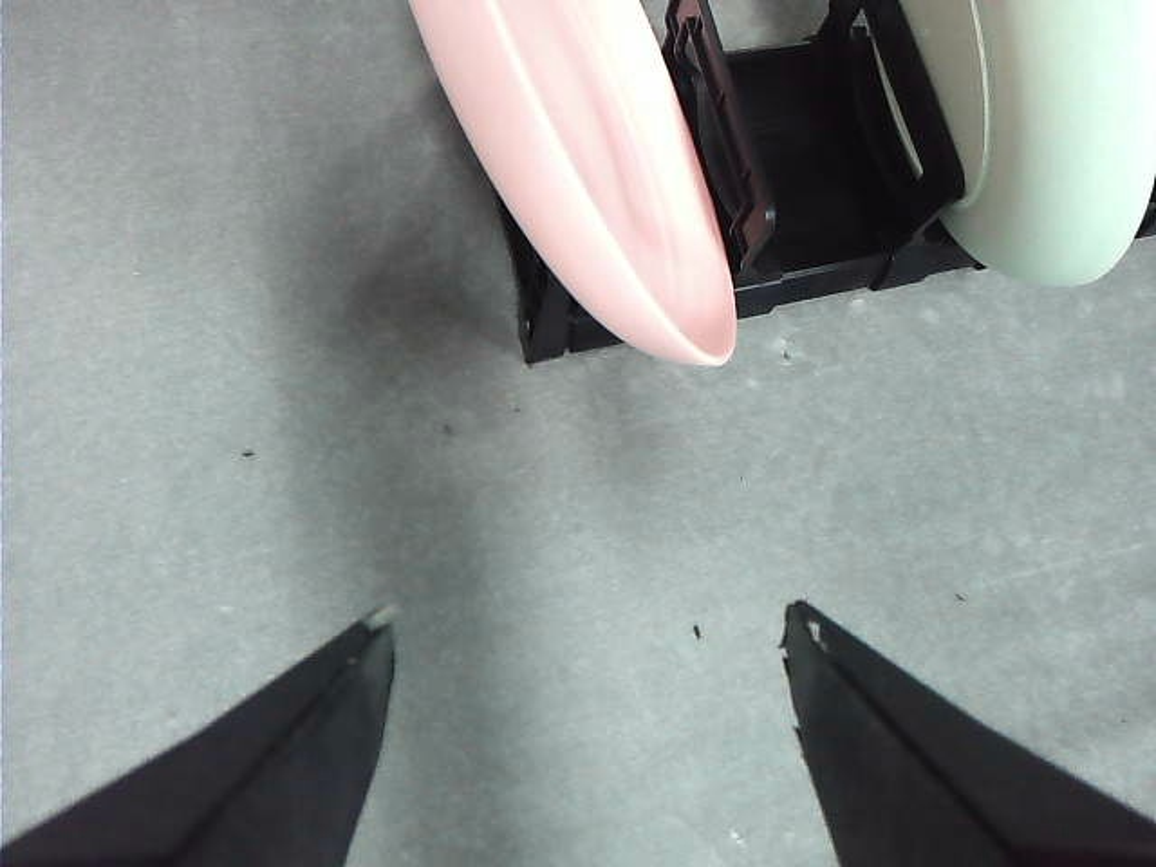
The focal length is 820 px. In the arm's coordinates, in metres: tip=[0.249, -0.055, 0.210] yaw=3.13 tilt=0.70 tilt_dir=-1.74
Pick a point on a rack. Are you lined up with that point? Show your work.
Rack: at (804, 163)
Spot straight below the gripper: (529, 683)
Error right in the image ≈ 0.118 m
Error up in the image ≈ 0.220 m
Image right, in the arm's axes = (cos(yaw), sin(yaw)) = (cos(3.13), sin(3.13)) = (-1.000, 0.012)
Image up, in the arm's axes = (-sin(yaw), cos(yaw)) = (-0.012, -1.000)
Move = error right × image right + error up × image up = 0.118 × (-1.000, 0.012) + 0.220 × (-0.012, -1.000) = (-0.121, -0.219) m
Goal = tip + move = (0.249, -0.055) + (-0.121, -0.219) = (0.128, -0.274) m
Length of the move = √((-0.121)² + (-0.219)²) = 0.250 m
Lined up (within 0.02 m)? 0.250 ≥ 0.02, so no
